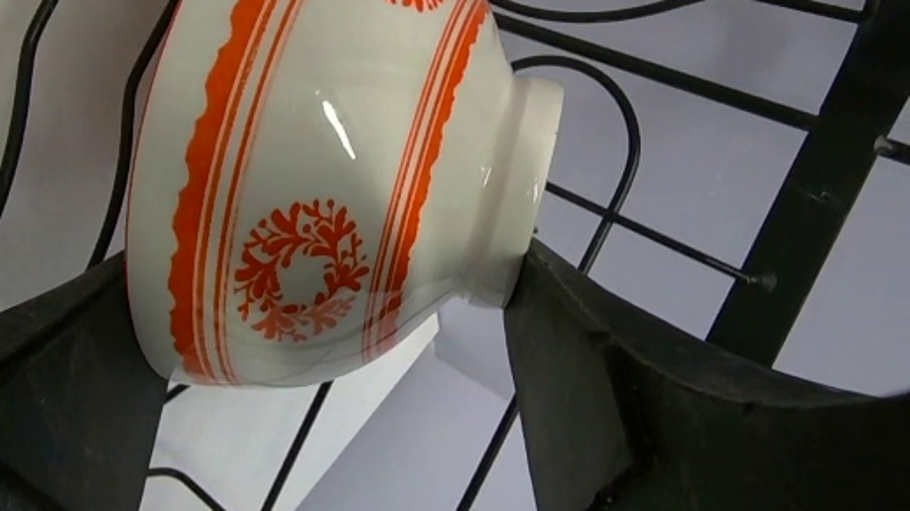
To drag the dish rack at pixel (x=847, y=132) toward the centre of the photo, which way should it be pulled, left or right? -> left
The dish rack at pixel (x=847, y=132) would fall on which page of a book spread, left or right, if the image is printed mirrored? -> left
